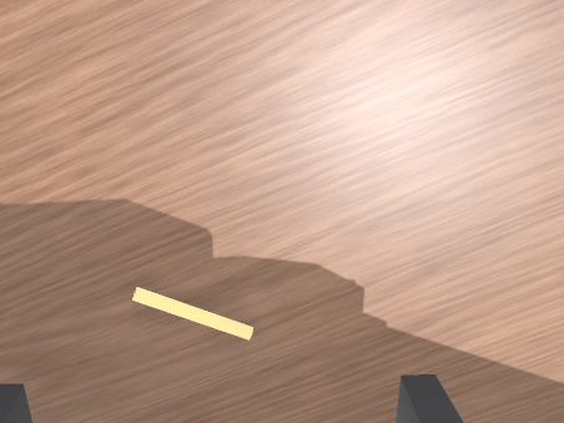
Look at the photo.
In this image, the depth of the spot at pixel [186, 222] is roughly 140 millimetres.
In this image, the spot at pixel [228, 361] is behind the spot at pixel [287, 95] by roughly 27 millimetres.
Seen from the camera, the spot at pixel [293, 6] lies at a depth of 124 millimetres.
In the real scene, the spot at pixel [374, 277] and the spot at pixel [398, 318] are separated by 17 millimetres, point to point.
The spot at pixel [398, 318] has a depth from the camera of 160 millimetres.
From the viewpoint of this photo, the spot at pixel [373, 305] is 157 millimetres away.
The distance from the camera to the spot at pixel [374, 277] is 153 millimetres.
